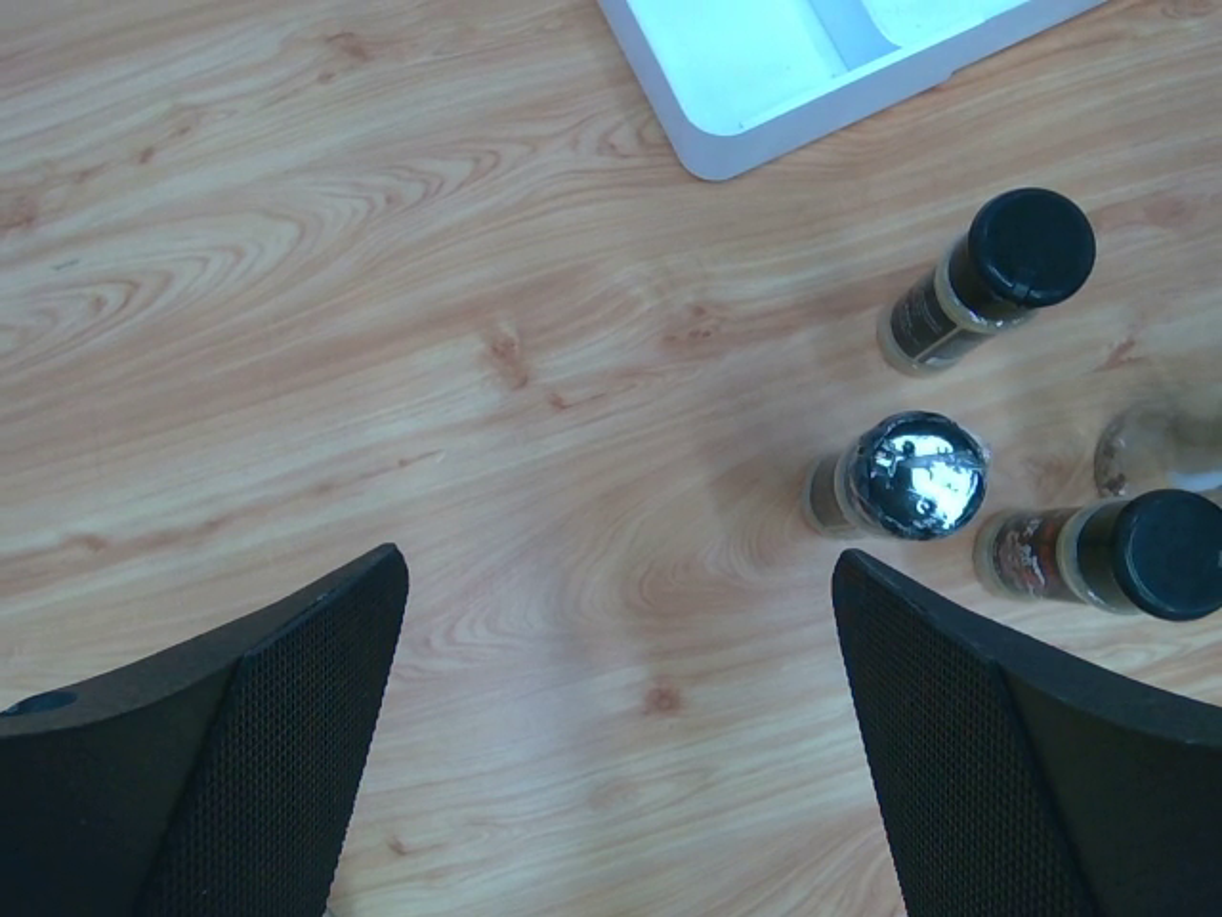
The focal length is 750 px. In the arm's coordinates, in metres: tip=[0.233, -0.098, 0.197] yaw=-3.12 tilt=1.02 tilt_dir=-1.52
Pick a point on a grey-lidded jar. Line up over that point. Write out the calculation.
Grey-lidded jar: at (909, 482)
Spot straight below the gripper: (639, 577)
Offset right in the picture ≈ 0.087 m
Offset up in the picture ≈ 0.028 m
Picture right, in the arm's axes = (cos(yaw), sin(yaw)) = (cos(-3.12), sin(-3.12)) = (-1.000, -0.022)
Picture up, in the arm's axes = (-sin(yaw), cos(yaw)) = (0.022, -1.000)
Move = offset right × picture right + offset up × picture up = 0.087 × (-1.000, -0.022) + 0.028 × (0.022, -1.000) = (-0.086, -0.030) m
Target = tip + move = (0.233, -0.098) + (-0.086, -0.030) = (0.147, -0.128) m
Length of the move = √((-0.086)² + (-0.030)²) = 0.091 m
Lined up already (within 0.02 m)? 0.091 ≥ 0.02, so no
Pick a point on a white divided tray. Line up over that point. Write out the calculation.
White divided tray: at (749, 81)
Spot straight below the gripper: (639, 577)
Offset right in the picture ≈ 0.053 m
Offset up in the picture ≈ 0.237 m
Picture right, in the arm's axes = (cos(yaw), sin(yaw)) = (cos(-3.12), sin(-3.12)) = (-1.000, -0.022)
Picture up, in the arm's axes = (-sin(yaw), cos(yaw)) = (0.022, -1.000)
Move = offset right × picture right + offset up × picture up = 0.053 × (-1.000, -0.022) + 0.237 × (0.022, -1.000) = (-0.048, -0.238) m
Target = tip + move = (0.233, -0.098) + (-0.048, -0.238) = (0.185, -0.336) m
Length of the move = √((-0.048)² + (-0.238)²) = 0.243 m
Lined up already (within 0.02 m)? 0.243 ≥ 0.02, so no
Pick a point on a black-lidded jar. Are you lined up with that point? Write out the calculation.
Black-lidded jar: at (1024, 256)
Spot straight below the gripper: (639, 577)
Offset right in the picture ≈ 0.127 m
Offset up in the picture ≈ 0.102 m
Picture right, in the arm's axes = (cos(yaw), sin(yaw)) = (cos(-3.12), sin(-3.12)) = (-1.000, -0.022)
Picture up, in the arm's axes = (-sin(yaw), cos(yaw)) = (0.022, -1.000)
Move = offset right × picture right + offset up × picture up = 0.127 × (-1.000, -0.022) + 0.102 × (0.022, -1.000) = (-0.125, -0.105) m
Target = tip + move = (0.233, -0.098) + (-0.125, -0.105) = (0.108, -0.203) m
Length of the move = √((-0.125)² + (-0.105)²) = 0.163 m
Lined up (within 0.02 m)? 0.163 ≥ 0.02, so no
